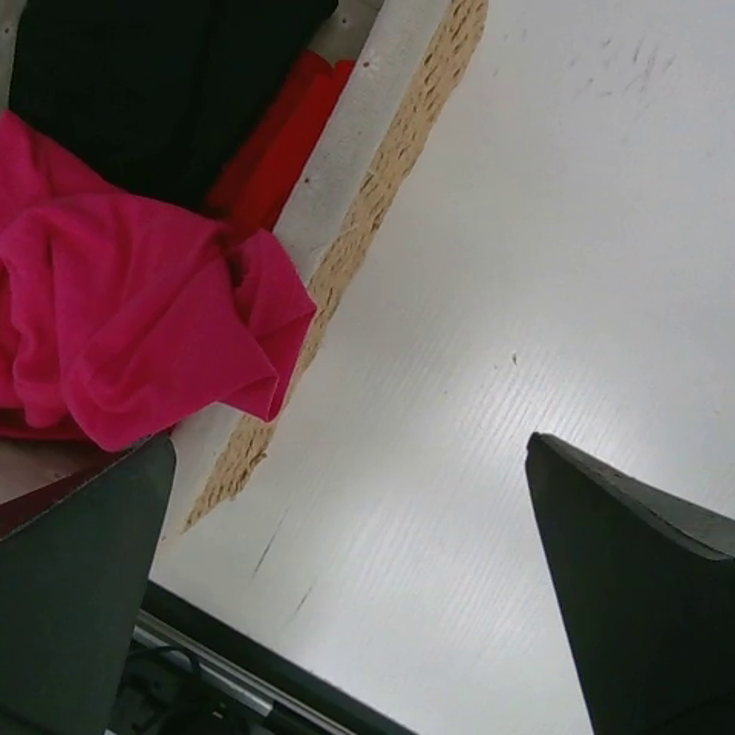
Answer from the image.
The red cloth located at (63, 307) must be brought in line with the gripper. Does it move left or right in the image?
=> right
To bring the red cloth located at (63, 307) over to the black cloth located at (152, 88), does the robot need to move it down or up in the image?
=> up
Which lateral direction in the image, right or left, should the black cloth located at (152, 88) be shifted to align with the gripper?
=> right
